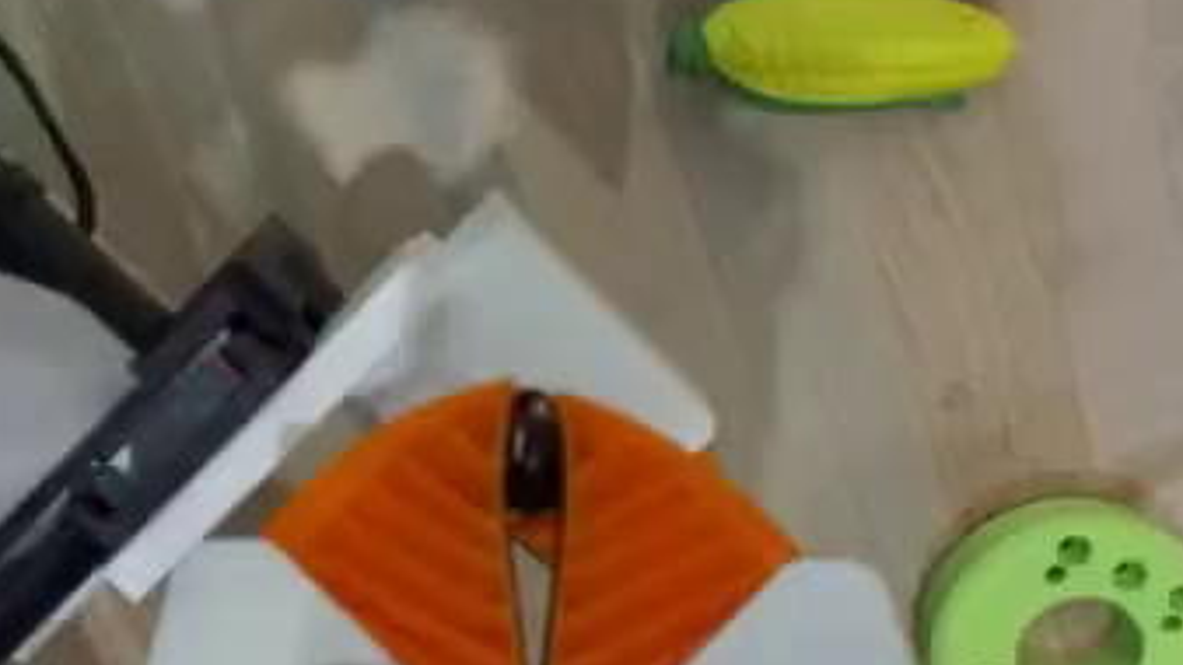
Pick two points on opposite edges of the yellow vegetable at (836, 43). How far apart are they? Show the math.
Real size ≈ 8.9 cm
Opposite edges: (673, 43), (1013, 43)
Apparent size = 1013 − 673 = 340 px
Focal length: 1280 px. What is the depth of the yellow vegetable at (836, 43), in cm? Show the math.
Distance from the camera = focal length × real size / apparent size = 1280 × 8.9 / 340 = 33.5 cm
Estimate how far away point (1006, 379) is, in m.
0.377
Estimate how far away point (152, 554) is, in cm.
19.4
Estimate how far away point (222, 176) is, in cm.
36.6
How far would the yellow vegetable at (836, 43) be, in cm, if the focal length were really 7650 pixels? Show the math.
Distance from the camera = focal length × real size / apparent size = 7650 × 8.9 / 340 = 200.2 cm
